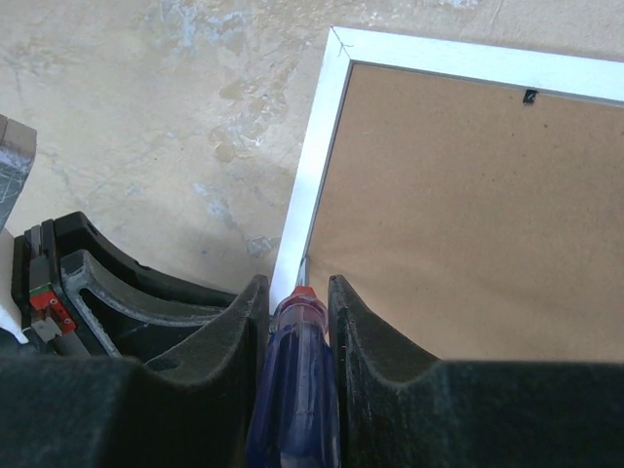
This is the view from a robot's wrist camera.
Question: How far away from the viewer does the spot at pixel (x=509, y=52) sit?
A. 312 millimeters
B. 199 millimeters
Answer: B

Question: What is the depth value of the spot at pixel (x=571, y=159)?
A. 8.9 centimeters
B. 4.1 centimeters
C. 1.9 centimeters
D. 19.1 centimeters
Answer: D

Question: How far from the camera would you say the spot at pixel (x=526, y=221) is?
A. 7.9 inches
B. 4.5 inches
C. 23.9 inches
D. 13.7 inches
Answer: A

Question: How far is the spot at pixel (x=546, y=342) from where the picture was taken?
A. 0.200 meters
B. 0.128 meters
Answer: A

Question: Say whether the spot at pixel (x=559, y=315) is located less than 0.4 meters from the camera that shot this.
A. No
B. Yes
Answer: B

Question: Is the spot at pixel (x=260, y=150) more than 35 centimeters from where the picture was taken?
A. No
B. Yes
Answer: A

